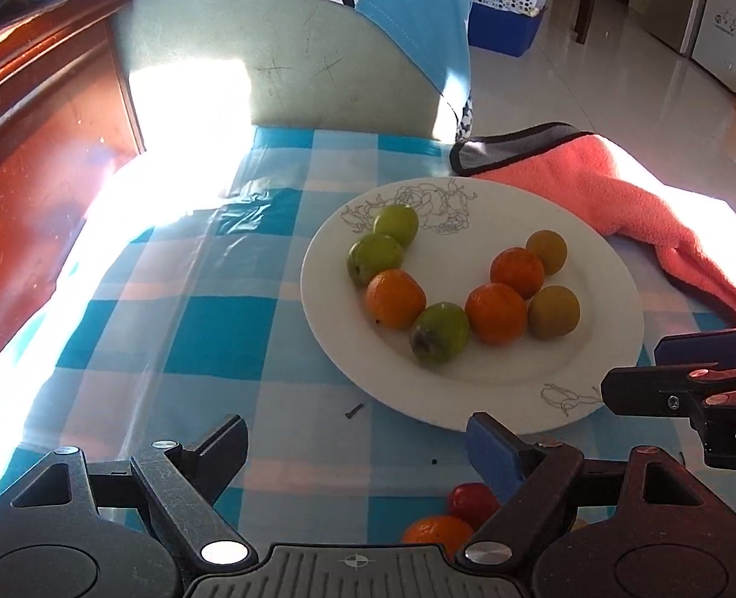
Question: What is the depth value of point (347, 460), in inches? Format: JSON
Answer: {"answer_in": 7.7}

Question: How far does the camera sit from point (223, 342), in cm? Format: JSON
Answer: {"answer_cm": 23.9}

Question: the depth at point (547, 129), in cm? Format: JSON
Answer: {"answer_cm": 36.0}

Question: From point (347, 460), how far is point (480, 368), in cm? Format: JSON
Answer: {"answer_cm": 8.1}

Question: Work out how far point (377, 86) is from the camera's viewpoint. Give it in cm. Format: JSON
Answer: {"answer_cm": 36.2}

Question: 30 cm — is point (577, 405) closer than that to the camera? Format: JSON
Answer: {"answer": true}

